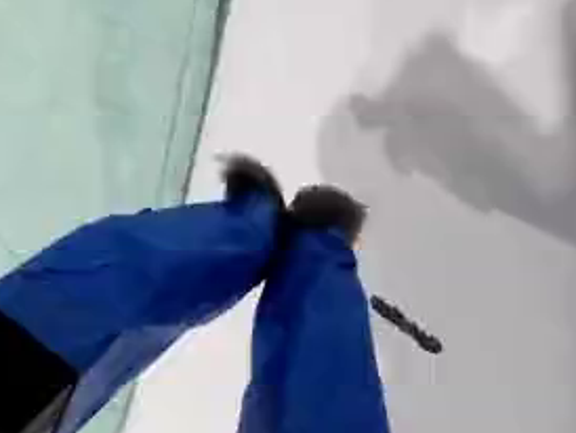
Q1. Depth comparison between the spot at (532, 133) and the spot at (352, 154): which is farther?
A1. Between the spot at (532, 133) and the spot at (352, 154), the greater distance from the camera belongs to the spot at (352, 154).

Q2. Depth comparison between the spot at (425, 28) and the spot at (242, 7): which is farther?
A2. Between the spot at (425, 28) and the spot at (242, 7), the greater distance from the camera belongs to the spot at (242, 7).

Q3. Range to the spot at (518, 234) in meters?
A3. Along the camera's viewing axis, the spot at (518, 234) is 0.15m out.

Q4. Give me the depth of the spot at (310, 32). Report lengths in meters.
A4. The camera sees the spot at (310, 32) at a depth of 0.17m.

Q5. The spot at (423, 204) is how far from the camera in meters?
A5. The camera sees the spot at (423, 204) at a depth of 0.16m.

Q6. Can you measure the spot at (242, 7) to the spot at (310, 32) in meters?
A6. Measured in 3D, the distance from the spot at (242, 7) to the spot at (310, 32) is 0.02m.

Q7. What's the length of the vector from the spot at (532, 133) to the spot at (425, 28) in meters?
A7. A string stretched from the spot at (532, 133) to the spot at (425, 28) would measure 0.02m.

